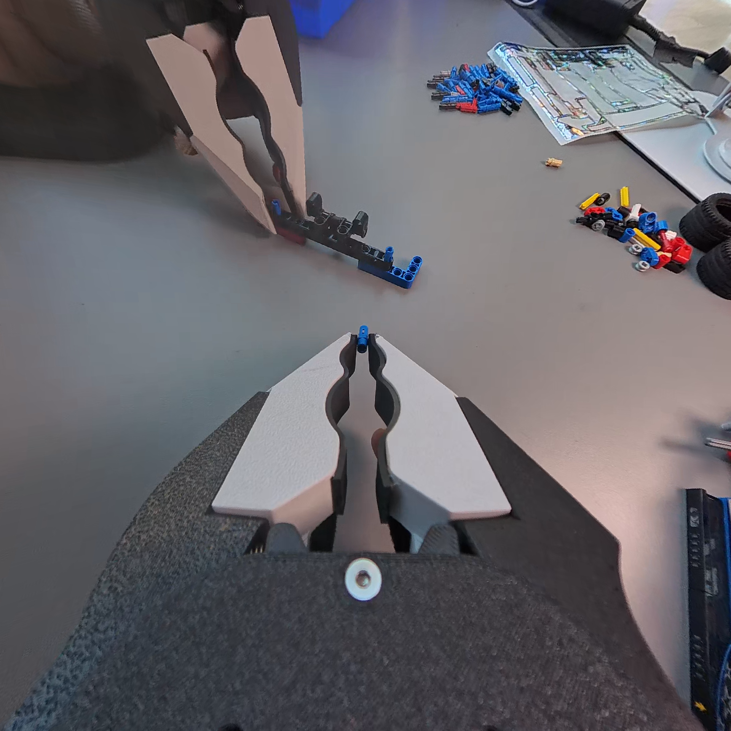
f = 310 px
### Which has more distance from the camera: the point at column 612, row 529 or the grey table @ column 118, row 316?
The grey table @ column 118, row 316

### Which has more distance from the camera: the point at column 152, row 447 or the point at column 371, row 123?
The point at column 371, row 123

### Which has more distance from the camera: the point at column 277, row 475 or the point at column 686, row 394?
The point at column 686, row 394

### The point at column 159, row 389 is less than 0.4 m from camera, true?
Yes

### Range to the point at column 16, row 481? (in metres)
0.143 m

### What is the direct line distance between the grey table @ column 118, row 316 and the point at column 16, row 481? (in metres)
0.093 m

